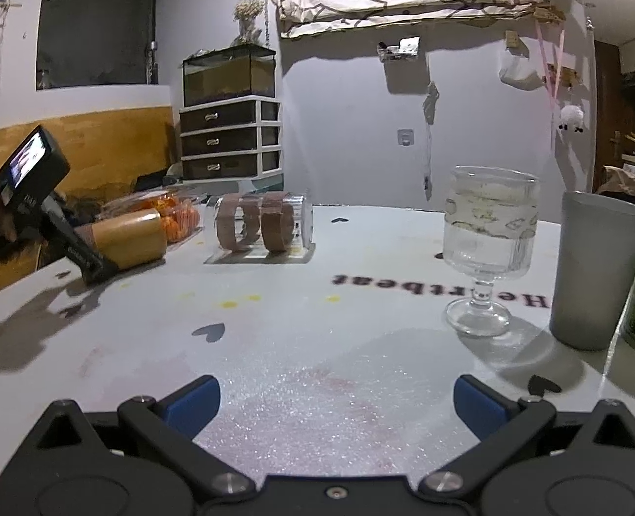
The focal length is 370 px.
**Question:** I need the depth offset of the spot at (473, 92) relative to the spot at (242, 425), please. (Unit: inches) Reply in plain English.
**Answer:** Looks like 33.4 inches.

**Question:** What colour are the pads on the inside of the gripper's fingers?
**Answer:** The pads are dark blue.

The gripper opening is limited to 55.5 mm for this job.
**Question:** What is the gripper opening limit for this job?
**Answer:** 55.5 mm

**Question:** Tell me the distance from the camera to the grey tumbler near (596, 271). (Unit: inches) Reply in plain English.
**Answer:** Approximately 7.9 inches.

**Question:** Say which is more distant from the camera: the spot at (309, 156) or the spot at (533, 233). Reply in plain English.
**Answer:** Looks like the spot at (309, 156).

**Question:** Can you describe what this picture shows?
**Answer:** A black two-fingered gripper faces a white table holding a stemmed glass, a cup, a clear cylinder with brown bands and other items, with a drawer unit and a pale wall behind.

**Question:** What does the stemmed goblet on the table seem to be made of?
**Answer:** Clear glass or clear plastic

